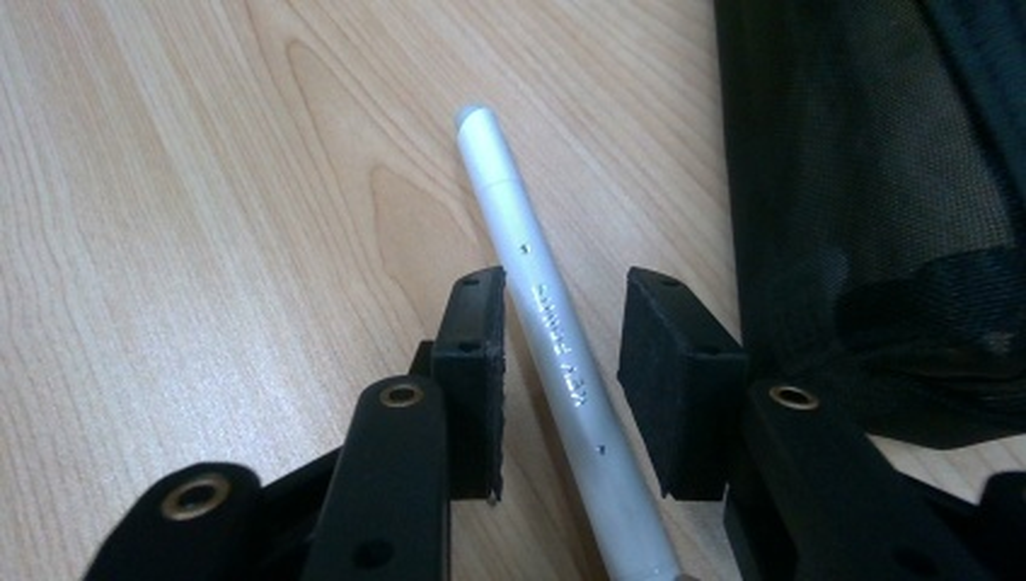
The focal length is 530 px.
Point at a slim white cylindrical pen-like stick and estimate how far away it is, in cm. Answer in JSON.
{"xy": [635, 548], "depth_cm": 9.8}
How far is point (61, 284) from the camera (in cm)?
12.7
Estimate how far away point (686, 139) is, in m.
0.16
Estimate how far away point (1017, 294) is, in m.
0.07
